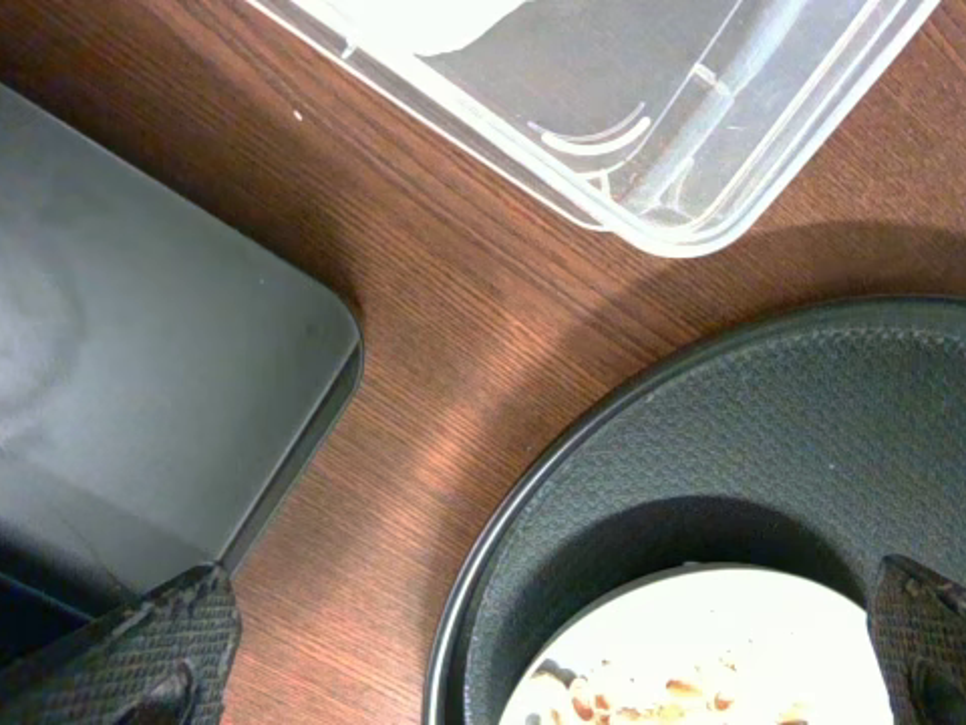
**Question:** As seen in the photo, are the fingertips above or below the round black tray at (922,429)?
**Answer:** below

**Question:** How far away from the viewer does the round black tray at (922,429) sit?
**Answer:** 10.8 in

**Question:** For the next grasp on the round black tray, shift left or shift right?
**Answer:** right

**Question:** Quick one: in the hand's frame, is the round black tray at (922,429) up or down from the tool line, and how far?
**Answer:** 2.9 in down

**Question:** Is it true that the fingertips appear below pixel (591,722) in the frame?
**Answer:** no

